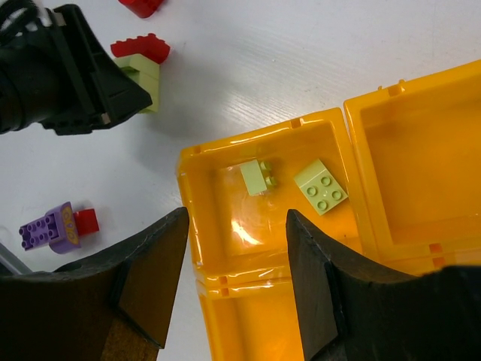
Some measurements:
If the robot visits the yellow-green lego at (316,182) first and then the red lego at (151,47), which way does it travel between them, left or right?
left

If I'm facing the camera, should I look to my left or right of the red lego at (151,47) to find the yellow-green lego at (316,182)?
left

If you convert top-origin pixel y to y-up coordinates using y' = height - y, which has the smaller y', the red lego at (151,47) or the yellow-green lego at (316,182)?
the yellow-green lego

